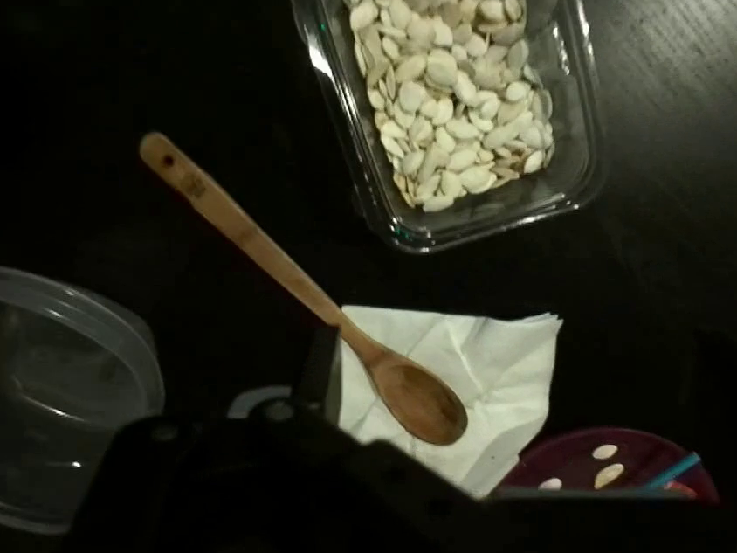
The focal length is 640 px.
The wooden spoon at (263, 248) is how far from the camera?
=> 434 millimeters
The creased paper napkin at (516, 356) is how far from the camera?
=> 453 millimeters
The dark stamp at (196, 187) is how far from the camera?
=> 426 millimeters
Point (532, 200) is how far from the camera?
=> 382 millimeters
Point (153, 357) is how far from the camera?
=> 395 millimeters
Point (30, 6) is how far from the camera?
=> 398 millimeters
